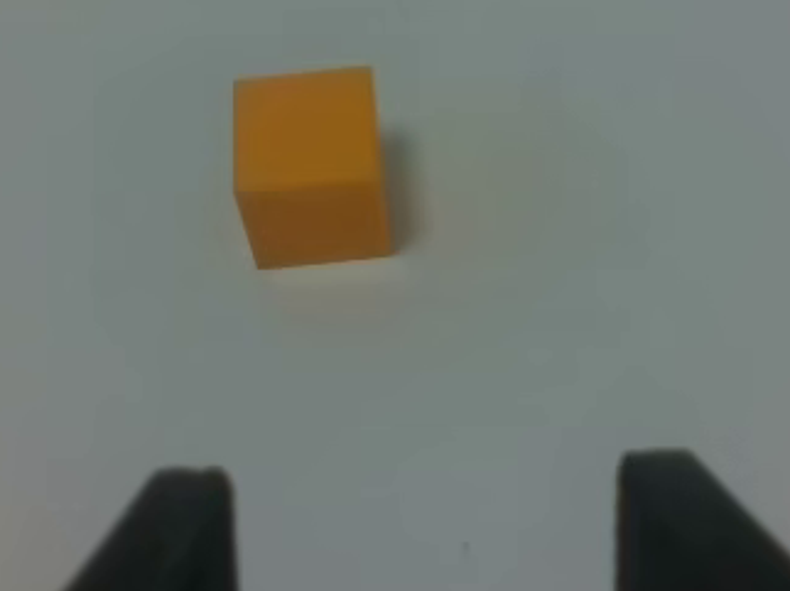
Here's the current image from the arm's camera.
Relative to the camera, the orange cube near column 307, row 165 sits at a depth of 39.0cm.
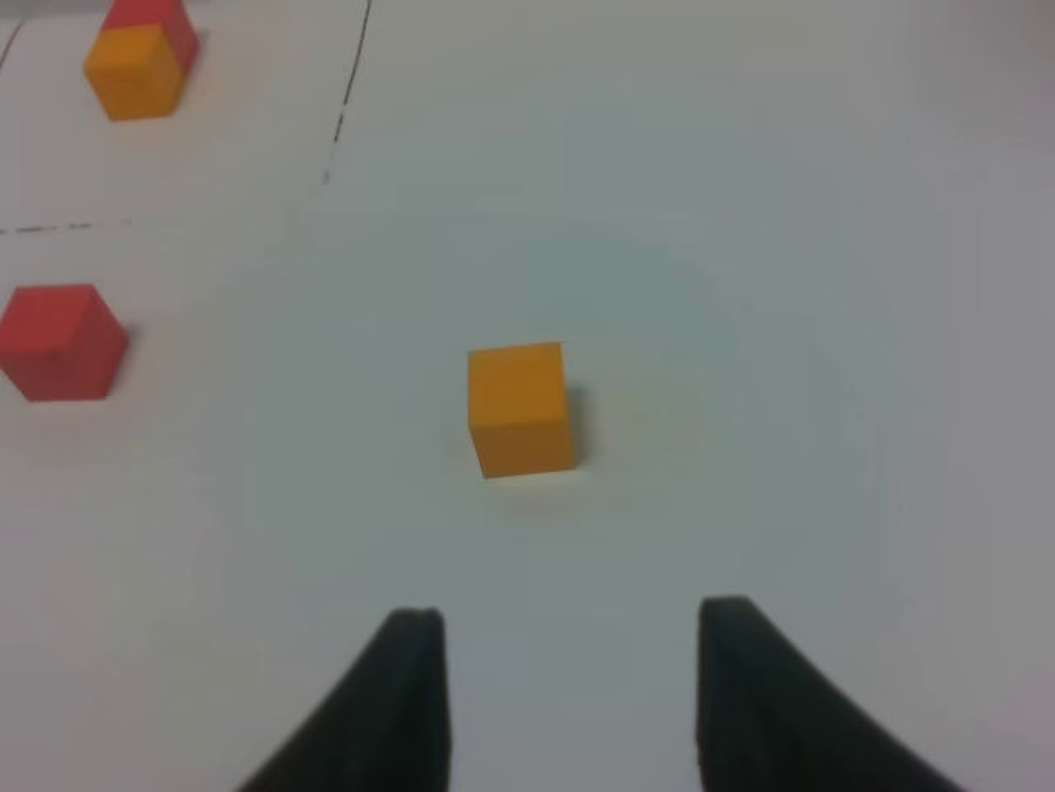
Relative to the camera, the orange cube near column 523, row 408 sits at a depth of 39.1cm.
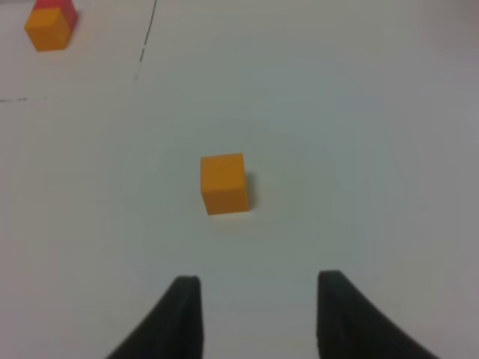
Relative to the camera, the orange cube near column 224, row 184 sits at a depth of 38.9cm.
